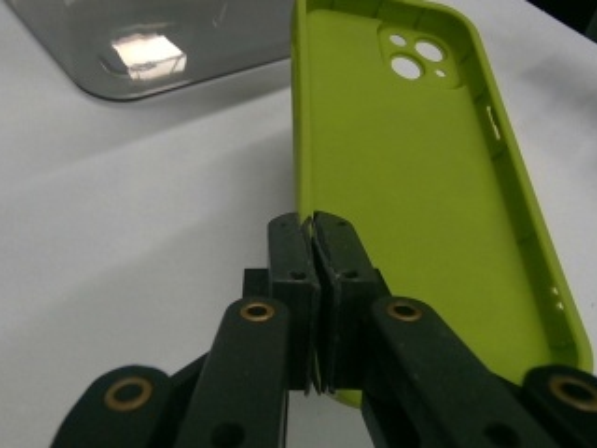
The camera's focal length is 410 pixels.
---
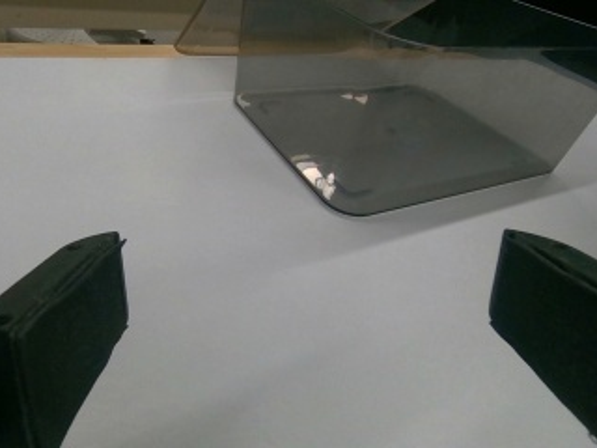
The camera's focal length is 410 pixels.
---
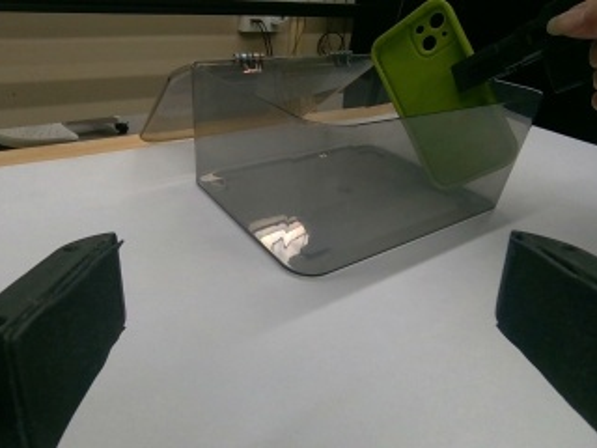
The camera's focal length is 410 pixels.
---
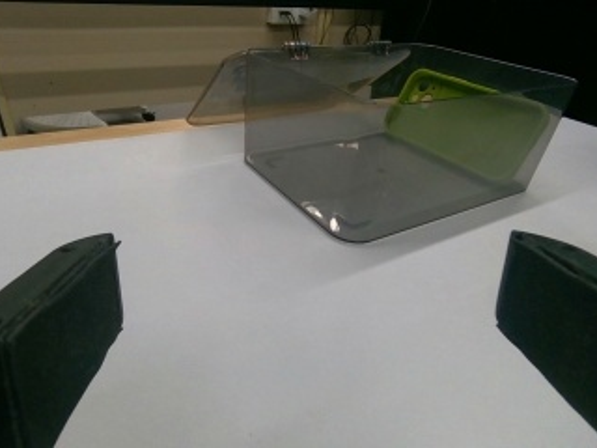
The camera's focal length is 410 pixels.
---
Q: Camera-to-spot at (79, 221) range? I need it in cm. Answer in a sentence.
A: The camera is separated from the spot at (79, 221) by 27.2cm.
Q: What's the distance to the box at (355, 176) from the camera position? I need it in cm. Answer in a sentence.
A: The distance between the lens and the box at (355, 176) is 26.1cm.
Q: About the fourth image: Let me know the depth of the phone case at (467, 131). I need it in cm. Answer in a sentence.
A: The distance from the camera to the phone case at (467, 131) is 28.9cm.
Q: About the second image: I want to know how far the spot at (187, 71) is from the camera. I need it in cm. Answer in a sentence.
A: The distance between the camera and the spot at (187, 71) comes out to 35.3cm.
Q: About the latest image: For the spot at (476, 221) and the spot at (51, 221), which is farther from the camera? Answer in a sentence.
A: Checking the spot at (476, 221) against the spot at (51, 221), the farther from the camera turns out to be the spot at (476, 221).
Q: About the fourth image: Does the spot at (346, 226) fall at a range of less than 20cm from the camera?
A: No
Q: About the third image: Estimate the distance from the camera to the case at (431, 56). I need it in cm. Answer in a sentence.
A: The range from the camera to the case at (431, 56) is 36.2cm.
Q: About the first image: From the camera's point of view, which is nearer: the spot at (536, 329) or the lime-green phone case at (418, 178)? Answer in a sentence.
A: Of the spot at (536, 329) and the lime-green phone case at (418, 178), the camera is closer to the spot at (536, 329).
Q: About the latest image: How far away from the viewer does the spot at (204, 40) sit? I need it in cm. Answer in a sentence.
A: The range from the camera to the spot at (204, 40) is 137.4cm.
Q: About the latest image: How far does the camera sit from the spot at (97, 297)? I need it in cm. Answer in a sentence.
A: The spot at (97, 297) has a depth from the camera of 7.8cm.
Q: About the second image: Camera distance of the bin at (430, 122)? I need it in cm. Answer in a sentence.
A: In camera coordinates, the bin at (430, 122) has a depth of 21.8cm.
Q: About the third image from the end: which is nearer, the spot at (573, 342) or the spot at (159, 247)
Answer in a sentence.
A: In the depth comparison of the spot at (573, 342) and the spot at (159, 247), the closer one is the spot at (573, 342).
